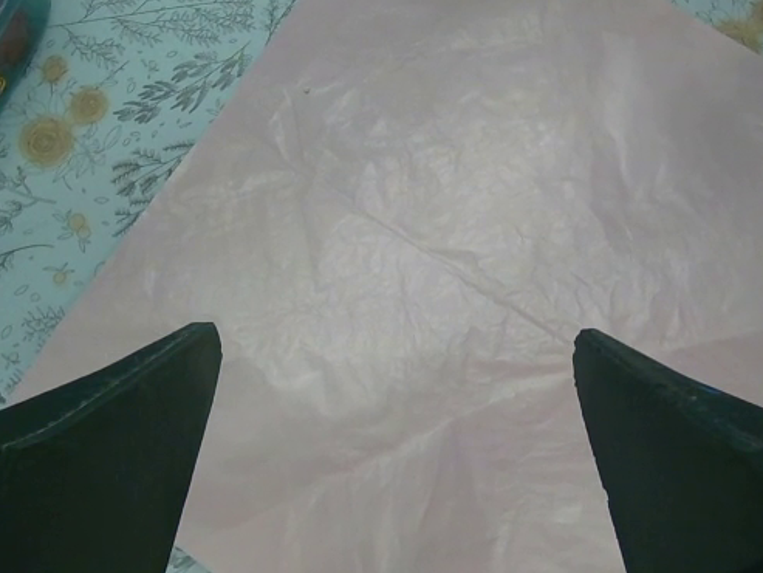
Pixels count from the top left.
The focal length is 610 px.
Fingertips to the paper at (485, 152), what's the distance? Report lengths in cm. around 33.2 centimeters
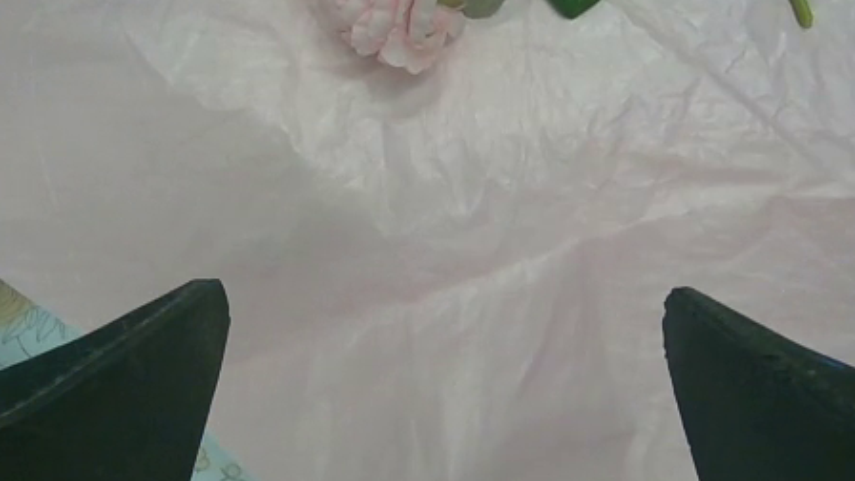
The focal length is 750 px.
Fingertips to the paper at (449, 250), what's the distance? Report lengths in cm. around 18.5 centimeters
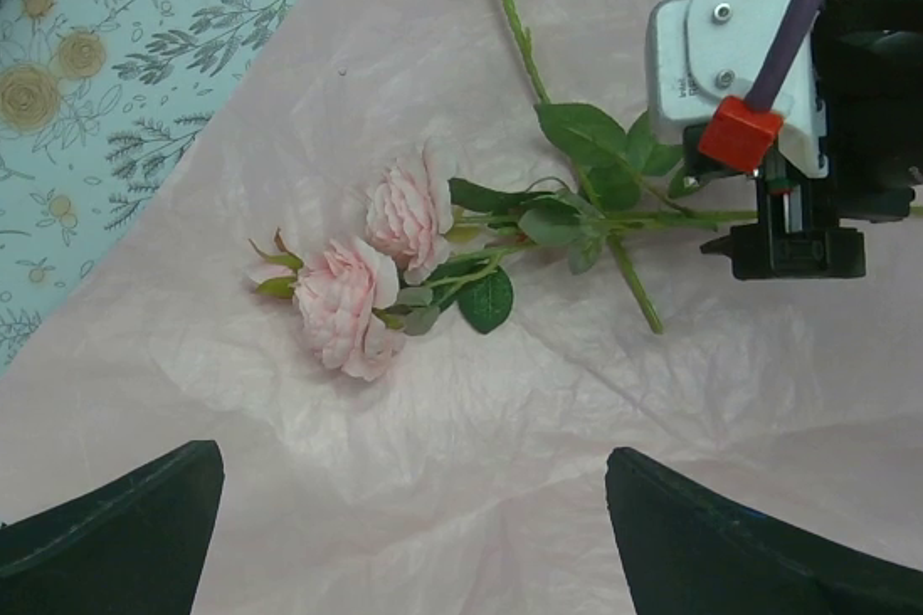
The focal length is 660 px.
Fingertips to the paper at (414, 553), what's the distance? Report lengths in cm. around 24.3 centimeters
